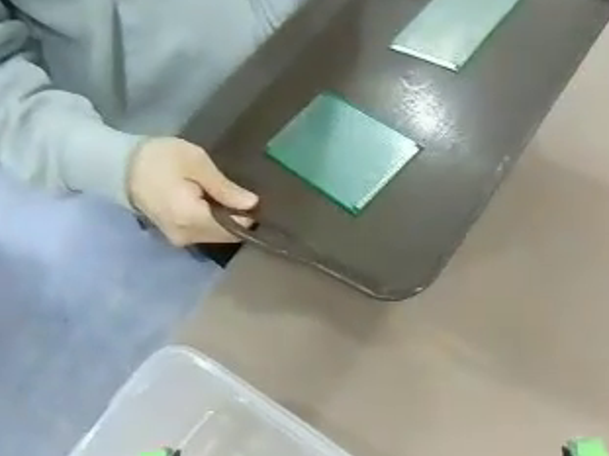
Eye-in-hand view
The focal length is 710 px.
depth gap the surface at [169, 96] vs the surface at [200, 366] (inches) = 4
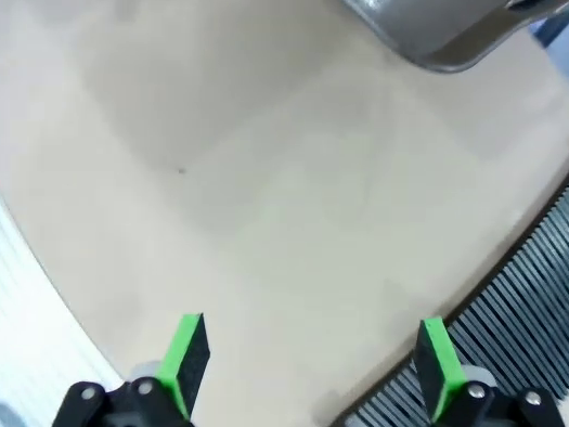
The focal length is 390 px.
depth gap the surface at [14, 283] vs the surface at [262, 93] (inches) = 5
